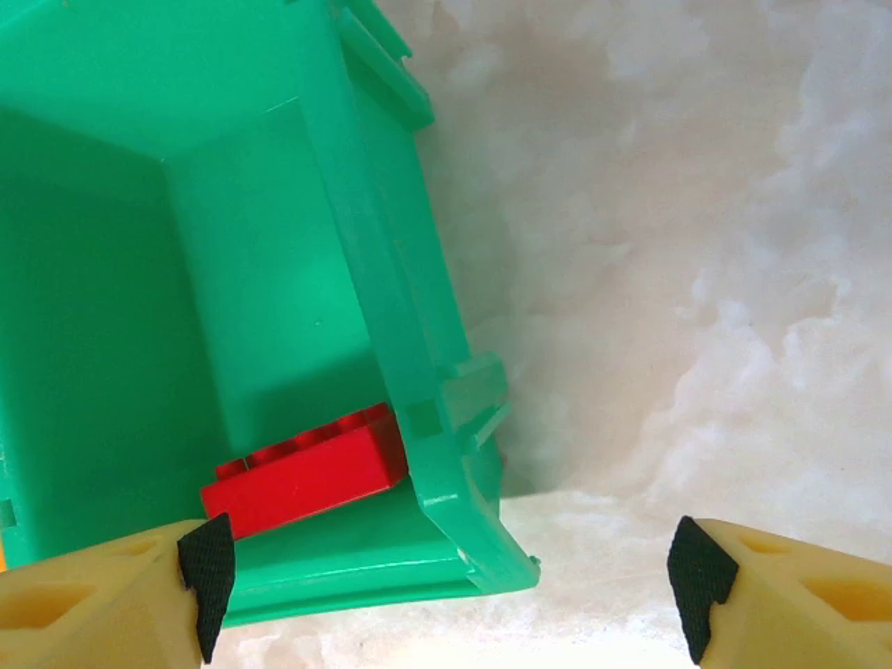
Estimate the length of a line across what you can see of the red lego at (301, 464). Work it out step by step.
Physical span ≈ 2.4 cm
Opposite edges: (292, 439), (317, 511)
Apparent span = √((317 − 292)² + (511 − 439)²) = 76 px
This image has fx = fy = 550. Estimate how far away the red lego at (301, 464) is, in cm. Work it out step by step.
Distance from the camera = focal length × physical span ÷ apparent span = 550 × 2.4 ÷ 76 = 17.4 cm
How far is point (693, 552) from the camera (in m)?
0.086
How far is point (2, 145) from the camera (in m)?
0.155
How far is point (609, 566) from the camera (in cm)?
17.1
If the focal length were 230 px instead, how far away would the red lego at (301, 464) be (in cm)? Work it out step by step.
Distance from the camera = focal length × physical span ÷ apparent span = 230 × 2.4 ÷ 76 = 7.3 cm
